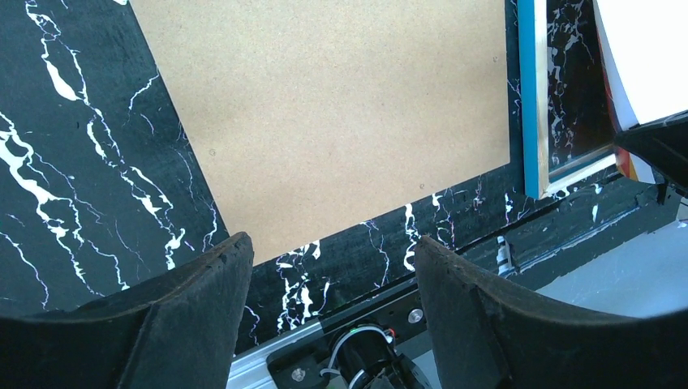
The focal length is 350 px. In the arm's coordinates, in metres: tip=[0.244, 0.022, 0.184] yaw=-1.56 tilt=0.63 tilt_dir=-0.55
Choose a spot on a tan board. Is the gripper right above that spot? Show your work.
Tan board: at (340, 95)
Spot straight below the gripper: (264, 155)
Error right in the image ≈ 0.068 m
Error up in the image ≈ 0.046 m
Image right, in the arm's axes = (cos(yaw), sin(yaw)) = (cos(-1.56), sin(-1.56)) = (0.011, -1.000)
Image up, in the arm's axes = (-sin(yaw), cos(yaw)) = (1.000, 0.011)
Move = error right × image right + error up × image up = 0.068 × (0.011, -1.000) + 0.046 × (1.000, 0.011) = (0.047, -0.067) m
Goal = tip + move = (0.244, 0.022) + (0.047, -0.067) = (0.291, -0.045) m
Distance to move = √(0.047² + (-0.067)²) = 0.082 m
Lined up (within 0.02 m)? 0.082 ≥ 0.02, so no
